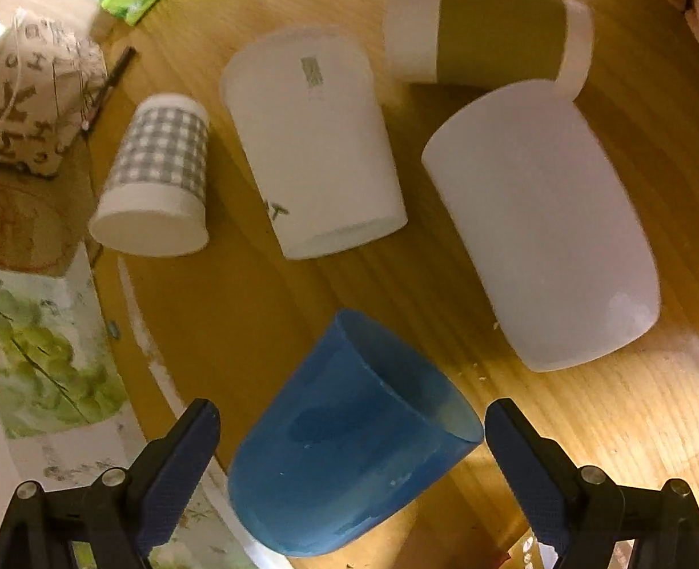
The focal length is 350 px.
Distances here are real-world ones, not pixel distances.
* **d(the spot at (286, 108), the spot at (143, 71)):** 28.0 centimeters
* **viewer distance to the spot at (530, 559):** 11.7 centimeters
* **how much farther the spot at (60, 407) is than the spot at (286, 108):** 7.8 centimeters
